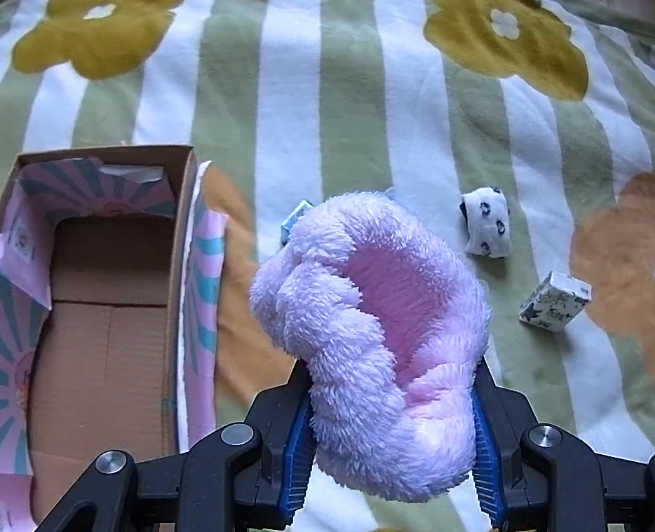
Between pixel 156,63 and pixel 134,177, the one lying at greater depth is pixel 156,63.
Looking through the camera, pixel 58,50 is about 41.4 centimeters away.
Pixel 528,289 appears at a camera distance of 40.3 centimeters.
In camera coordinates, pixel 106,393 has a depth of 31.7 centimeters.
Seen from the camera, pixel 301,108 lies at a depth of 43.7 centimeters.
